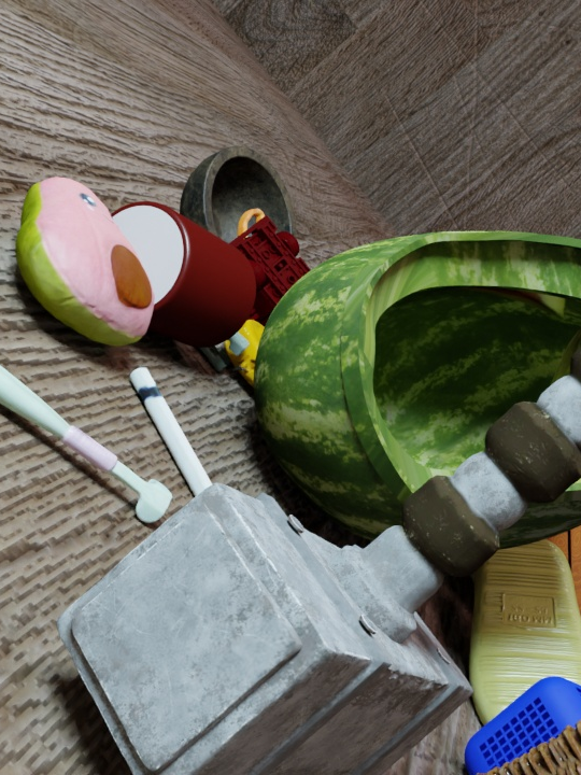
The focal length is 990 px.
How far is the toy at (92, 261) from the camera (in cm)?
54.5
